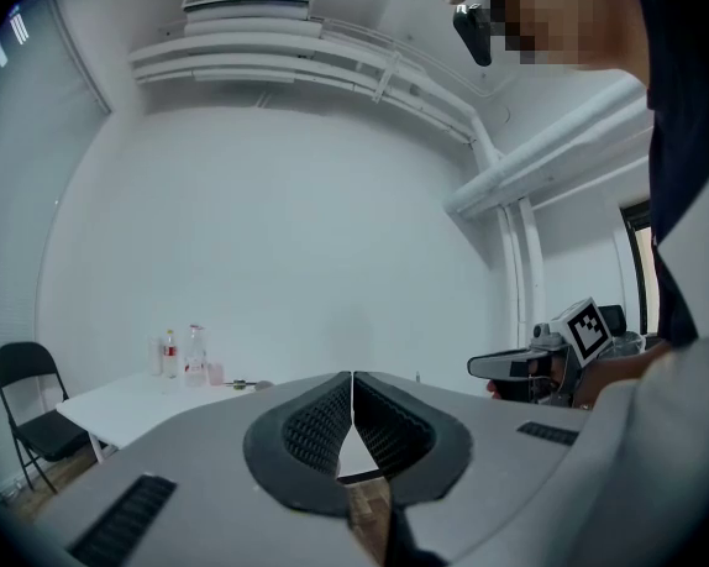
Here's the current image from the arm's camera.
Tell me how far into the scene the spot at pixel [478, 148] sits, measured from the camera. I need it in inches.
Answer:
Approximately 50.7 inches
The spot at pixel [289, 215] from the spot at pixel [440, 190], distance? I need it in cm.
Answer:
Approximately 130.6 centimetres
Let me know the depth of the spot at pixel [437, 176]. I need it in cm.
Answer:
Approximately 150.7 centimetres
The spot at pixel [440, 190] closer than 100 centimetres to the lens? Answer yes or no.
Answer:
No
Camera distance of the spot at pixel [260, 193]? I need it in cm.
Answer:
Approximately 98.9 centimetres
